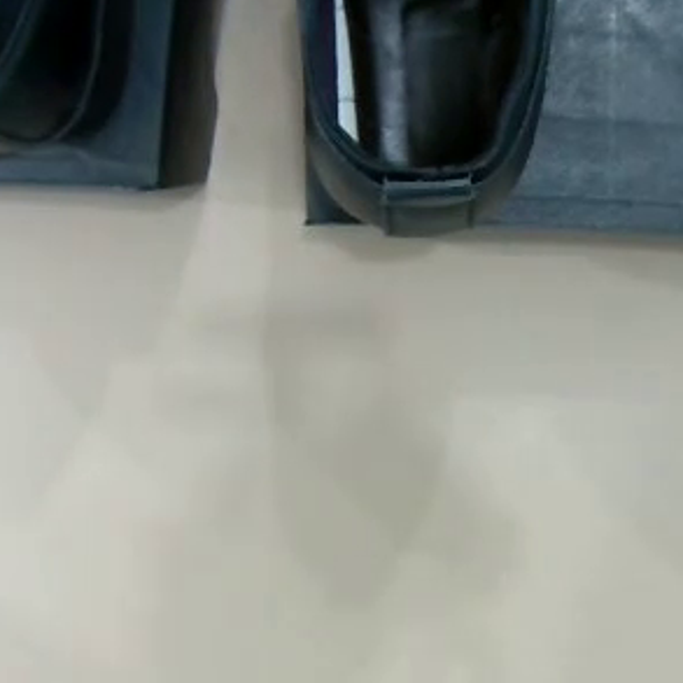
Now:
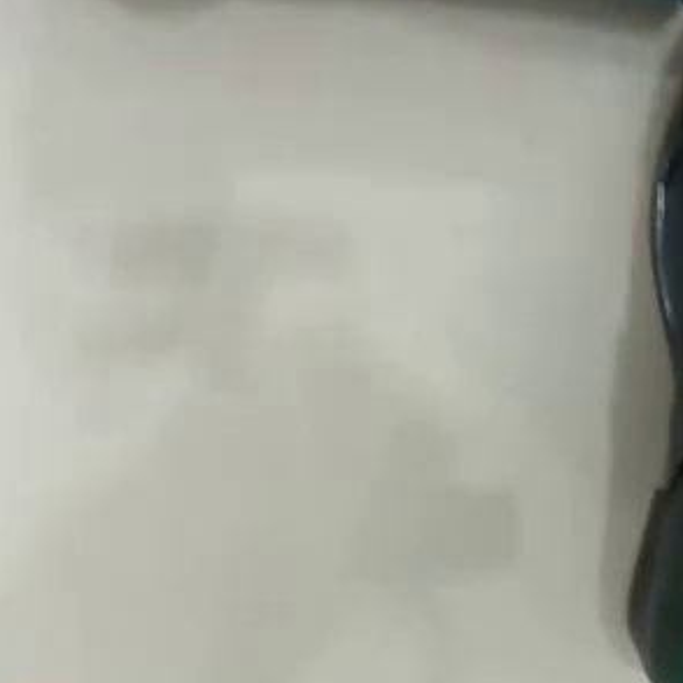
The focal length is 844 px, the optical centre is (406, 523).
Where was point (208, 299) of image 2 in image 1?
[440, 507]
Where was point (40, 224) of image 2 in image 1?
[291, 445]
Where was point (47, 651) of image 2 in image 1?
out of view
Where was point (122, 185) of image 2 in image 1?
[361, 413]
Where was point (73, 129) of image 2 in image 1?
[314, 364]
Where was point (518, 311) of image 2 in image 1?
out of view
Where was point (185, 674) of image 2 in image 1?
out of view
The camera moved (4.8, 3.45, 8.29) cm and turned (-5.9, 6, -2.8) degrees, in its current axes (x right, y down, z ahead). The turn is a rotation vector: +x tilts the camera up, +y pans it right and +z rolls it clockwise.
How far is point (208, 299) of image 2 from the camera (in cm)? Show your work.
Match in image 1: (440, 507)
Lens distortion: too large to triangulate
Depth ~ 29.0 cm
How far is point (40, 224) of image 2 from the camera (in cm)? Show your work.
Match in image 1: (291, 445)
Lens distortion: too large to triangulate
Depth ~ 27.8 cm
